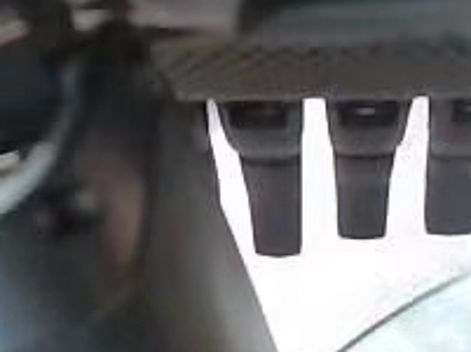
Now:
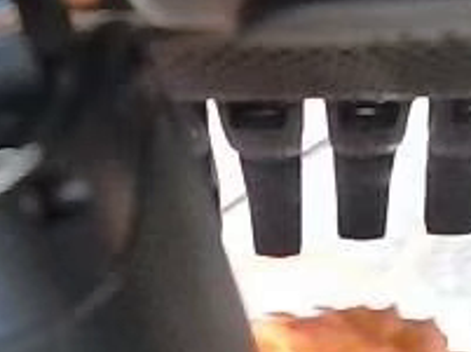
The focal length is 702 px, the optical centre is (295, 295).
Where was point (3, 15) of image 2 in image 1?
moved
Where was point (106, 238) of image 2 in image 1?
on the gripper
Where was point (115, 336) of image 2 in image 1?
on the gripper
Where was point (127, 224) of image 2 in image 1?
on the gripper
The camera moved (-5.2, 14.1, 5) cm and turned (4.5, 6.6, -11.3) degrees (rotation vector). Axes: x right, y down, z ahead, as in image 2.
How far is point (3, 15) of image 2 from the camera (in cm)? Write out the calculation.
Match in image 1: it moved, so can't triangulate
Depth ~ 4.8 cm
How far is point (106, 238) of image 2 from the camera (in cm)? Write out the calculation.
Match in image 1: it moves with the camera, so can't triangulate
Depth ~ 4.9 cm
